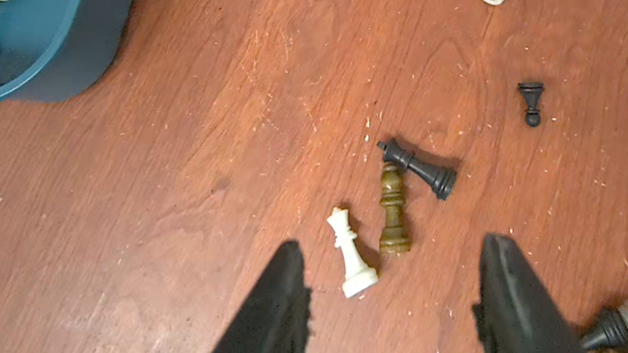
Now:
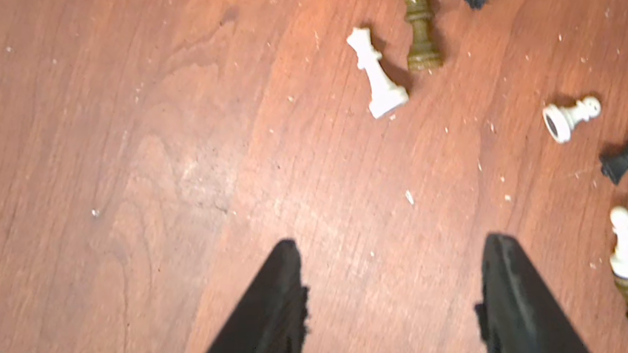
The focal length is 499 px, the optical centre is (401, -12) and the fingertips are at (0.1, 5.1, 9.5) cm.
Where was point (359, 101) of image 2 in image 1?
[333, 279]
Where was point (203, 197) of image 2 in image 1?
out of view
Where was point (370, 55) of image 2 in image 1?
[347, 234]
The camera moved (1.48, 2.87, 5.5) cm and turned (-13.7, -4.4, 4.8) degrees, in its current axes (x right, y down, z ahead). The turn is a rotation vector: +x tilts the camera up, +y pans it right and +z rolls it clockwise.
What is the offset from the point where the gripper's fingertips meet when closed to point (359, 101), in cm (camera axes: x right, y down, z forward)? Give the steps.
Match in image 1: (333, 279)
Lens distortion: small, but non-square pixels can throw off triangulation
Depth ≈ 24.9 cm
Right of the camera ≈ -2.1 cm
Down from the camera ≈ 5.3 cm
From the fingertips = (right, down, depth) - fingertips = (-2.1, 5.3, 24.9) - (0.1, 5.1, 9.5) = (-2.2, 0.2, 15.4) cm
Between the fingers? no
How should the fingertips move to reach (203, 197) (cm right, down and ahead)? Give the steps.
Match in image 1: out of view, so can't triangulate
Depth ≈ 25.8 cm
Right of the camera ≈ -10.2 cm
Down from the camera ≈ 10.1 cm
From the fingertips = (right, down, depth) - fingertips = (-10.2, 10.1, 25.8) - (0.1, 5.1, 9.5) = (-10.3, 5.0, 16.3) cm
Between the fingers? no
